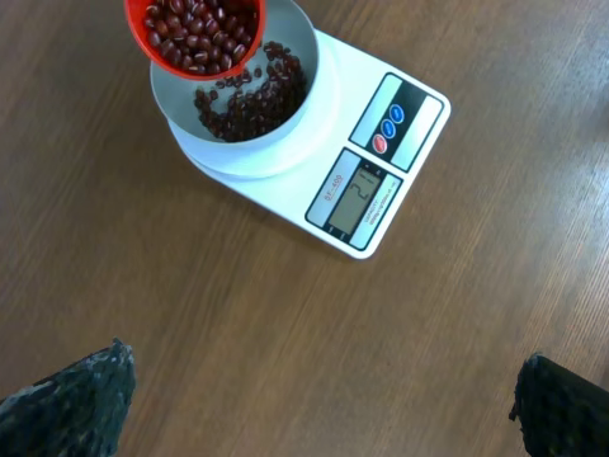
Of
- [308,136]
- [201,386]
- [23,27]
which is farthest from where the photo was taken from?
[23,27]

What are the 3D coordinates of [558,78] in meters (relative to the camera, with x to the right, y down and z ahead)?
(0.219, -0.130, 0.339)

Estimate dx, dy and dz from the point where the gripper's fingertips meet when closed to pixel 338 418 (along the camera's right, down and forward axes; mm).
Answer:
(22, 118, 232)

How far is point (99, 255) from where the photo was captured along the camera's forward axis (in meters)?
0.377

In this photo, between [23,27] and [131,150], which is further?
[23,27]

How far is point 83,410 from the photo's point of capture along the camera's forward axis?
0.080 metres

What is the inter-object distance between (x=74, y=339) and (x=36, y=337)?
36mm

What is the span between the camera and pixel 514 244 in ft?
1.068

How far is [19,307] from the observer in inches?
15.00

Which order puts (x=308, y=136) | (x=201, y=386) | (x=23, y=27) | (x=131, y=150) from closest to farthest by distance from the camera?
(x=308, y=136) → (x=201, y=386) → (x=131, y=150) → (x=23, y=27)

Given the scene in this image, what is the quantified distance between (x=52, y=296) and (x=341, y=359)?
0.261m

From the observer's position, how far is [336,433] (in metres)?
0.326

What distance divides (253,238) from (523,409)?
0.928 feet

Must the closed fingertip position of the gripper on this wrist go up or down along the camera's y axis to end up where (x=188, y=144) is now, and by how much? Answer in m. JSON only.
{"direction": "up", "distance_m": 0.097}

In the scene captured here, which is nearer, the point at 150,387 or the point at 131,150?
the point at 150,387

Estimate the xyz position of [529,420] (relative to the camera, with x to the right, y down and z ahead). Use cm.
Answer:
(5.2, 4.4, 9.1)

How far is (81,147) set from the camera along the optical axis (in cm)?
39.5

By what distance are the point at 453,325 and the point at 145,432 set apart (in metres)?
0.269

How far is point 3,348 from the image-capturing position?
0.378m

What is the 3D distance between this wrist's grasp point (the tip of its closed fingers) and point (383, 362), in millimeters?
251

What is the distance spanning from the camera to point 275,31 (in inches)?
12.79

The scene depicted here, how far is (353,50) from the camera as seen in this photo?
34.4 cm

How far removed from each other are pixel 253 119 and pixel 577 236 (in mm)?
277

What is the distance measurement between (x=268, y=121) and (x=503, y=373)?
27.0 centimetres

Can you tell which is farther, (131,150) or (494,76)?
(131,150)

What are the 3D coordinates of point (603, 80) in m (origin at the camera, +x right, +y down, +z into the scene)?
(0.256, -0.127, 0.333)

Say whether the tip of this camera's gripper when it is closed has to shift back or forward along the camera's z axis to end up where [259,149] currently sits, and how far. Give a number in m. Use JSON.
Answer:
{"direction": "forward", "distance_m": 0.216}
